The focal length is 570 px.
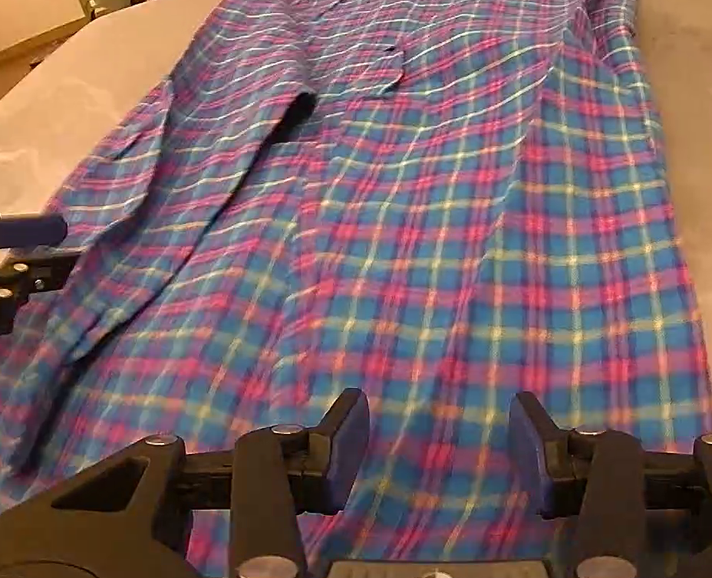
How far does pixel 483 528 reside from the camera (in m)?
0.13

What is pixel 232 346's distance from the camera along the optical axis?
21.1cm

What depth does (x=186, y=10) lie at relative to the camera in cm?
58.3

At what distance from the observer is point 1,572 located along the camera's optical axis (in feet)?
0.18

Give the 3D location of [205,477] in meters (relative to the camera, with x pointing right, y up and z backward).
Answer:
(-0.025, -0.030, -0.088)

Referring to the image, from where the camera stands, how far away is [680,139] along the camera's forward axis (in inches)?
8.81

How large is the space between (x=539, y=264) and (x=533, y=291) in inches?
0.45

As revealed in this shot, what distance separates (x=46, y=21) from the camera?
9.039 ft

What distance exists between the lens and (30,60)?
9.694 ft

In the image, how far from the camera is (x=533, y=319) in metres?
0.18

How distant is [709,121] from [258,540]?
0.863 feet

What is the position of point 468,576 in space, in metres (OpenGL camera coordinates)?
(0.011, -0.032, -0.057)

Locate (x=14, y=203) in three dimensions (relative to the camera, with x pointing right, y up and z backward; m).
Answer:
(-0.282, 0.066, -0.408)

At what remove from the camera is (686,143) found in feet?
0.73
